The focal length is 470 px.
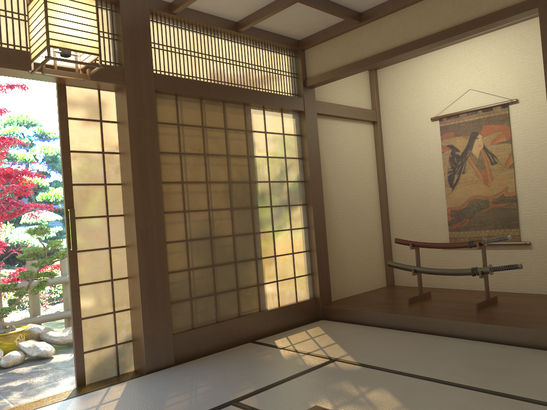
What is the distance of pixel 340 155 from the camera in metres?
5.56

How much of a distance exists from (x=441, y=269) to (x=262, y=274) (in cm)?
176

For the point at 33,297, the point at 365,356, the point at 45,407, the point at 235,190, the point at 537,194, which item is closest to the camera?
the point at 45,407

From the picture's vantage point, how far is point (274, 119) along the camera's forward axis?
4.88 m

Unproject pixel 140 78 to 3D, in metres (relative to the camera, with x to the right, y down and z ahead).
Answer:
(-1.06, -1.01, 3.76)

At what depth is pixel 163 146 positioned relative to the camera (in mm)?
3964

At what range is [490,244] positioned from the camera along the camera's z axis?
16.7 ft

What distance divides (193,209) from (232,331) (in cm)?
116

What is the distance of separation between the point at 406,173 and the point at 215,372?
350 cm

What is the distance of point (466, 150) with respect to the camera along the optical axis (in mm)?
5254

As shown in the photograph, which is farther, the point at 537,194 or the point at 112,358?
the point at 537,194

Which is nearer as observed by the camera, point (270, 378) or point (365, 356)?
point (270, 378)

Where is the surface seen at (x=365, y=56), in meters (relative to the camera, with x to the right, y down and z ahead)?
(0.89, -1.44, 4.57)

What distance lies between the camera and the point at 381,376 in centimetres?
316

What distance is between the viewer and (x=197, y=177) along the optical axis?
13.7 feet

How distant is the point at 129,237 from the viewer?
12.2ft

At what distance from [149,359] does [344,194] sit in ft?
9.63

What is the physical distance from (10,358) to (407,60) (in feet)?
17.6

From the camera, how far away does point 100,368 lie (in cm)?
358

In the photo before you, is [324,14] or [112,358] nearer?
[112,358]

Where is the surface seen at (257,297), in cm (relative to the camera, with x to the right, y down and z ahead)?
(-15, 89, 455)

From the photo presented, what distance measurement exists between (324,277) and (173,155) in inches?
83.7

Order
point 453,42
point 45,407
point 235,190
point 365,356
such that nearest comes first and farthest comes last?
1. point 45,407
2. point 365,356
3. point 235,190
4. point 453,42
